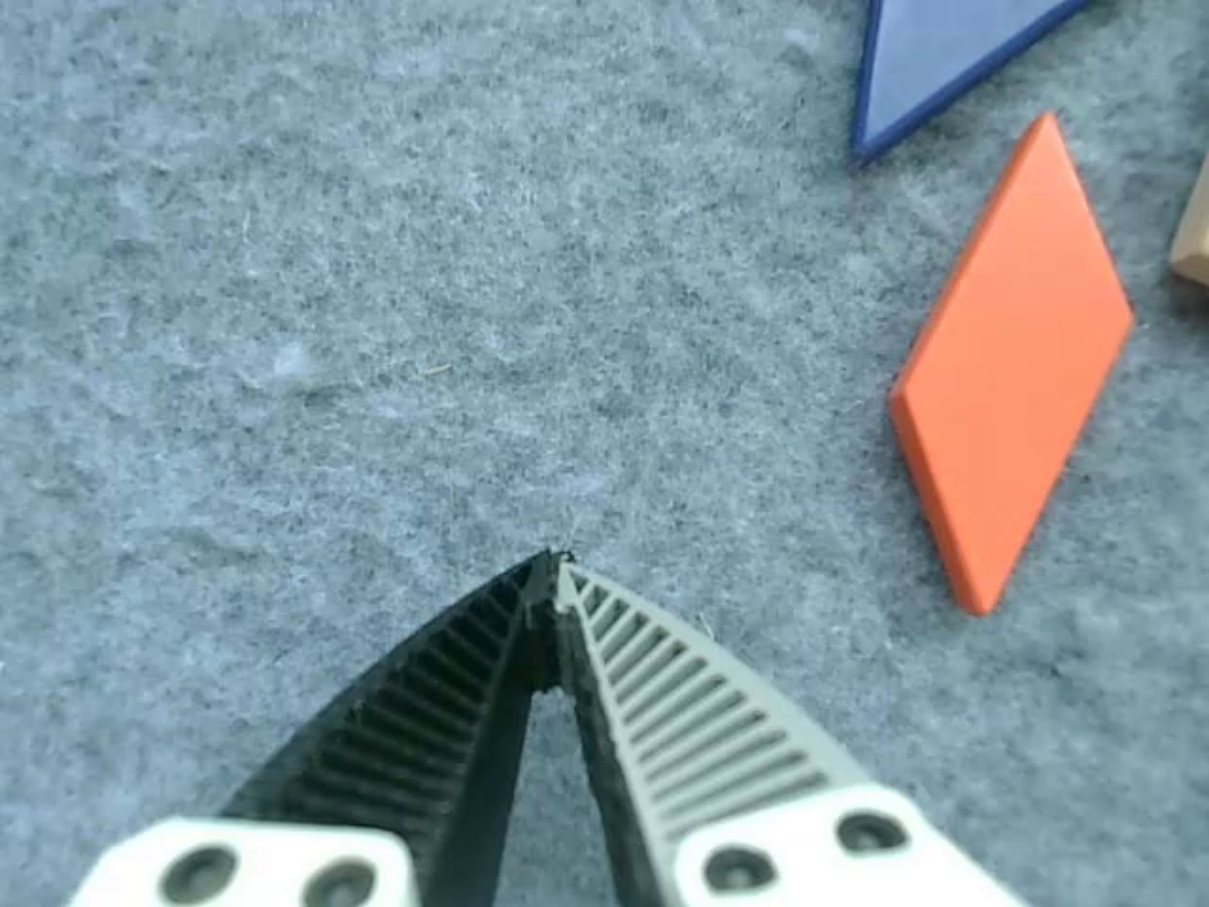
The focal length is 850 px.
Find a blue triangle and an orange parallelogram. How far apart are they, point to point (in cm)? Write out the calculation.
Blue triangle: at (930, 48), depth ≈ 12.8 cm
Orange parallelogram: at (1026, 329), depth ≈ 12.4 cm
Gap across the image ≈ 4.4 cm
Depth gap = 12.8 - 12.4 = 0.4 cm
Straight-line distance = √(gap across the image² + depth gap²) = √(4.4² + 0.4²) = 4.4 cm
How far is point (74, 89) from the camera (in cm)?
14.5
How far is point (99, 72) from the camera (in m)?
0.145
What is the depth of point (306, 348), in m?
0.139
